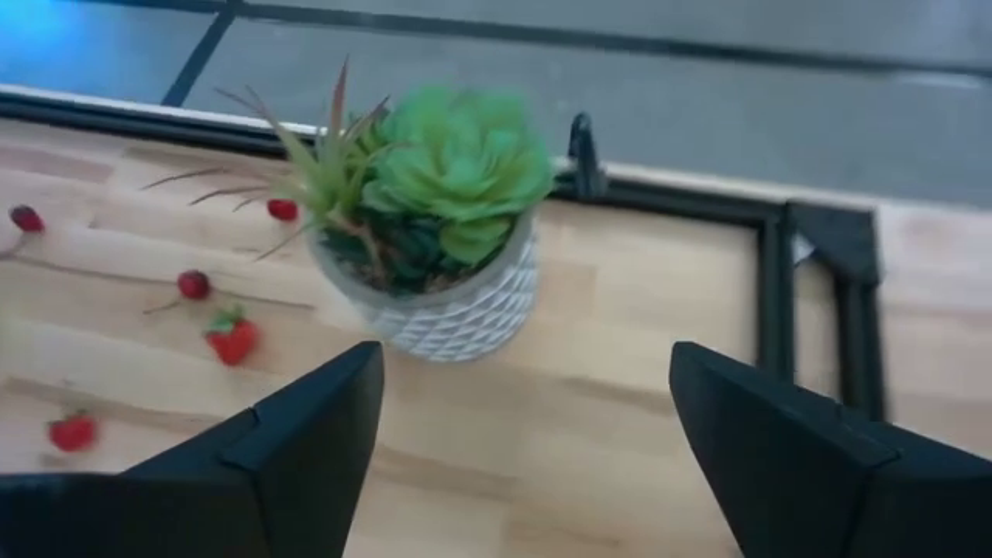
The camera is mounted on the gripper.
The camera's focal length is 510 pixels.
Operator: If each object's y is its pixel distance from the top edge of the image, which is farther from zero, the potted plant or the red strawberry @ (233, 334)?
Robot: the red strawberry
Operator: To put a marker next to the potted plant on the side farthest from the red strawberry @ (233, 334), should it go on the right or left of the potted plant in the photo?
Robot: right
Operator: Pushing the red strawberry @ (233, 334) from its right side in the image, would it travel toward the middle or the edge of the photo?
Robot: the edge
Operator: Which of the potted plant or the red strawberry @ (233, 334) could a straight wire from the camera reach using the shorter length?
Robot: the potted plant
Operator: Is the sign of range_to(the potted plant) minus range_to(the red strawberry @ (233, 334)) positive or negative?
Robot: negative
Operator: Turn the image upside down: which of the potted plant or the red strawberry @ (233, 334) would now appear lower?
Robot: the potted plant
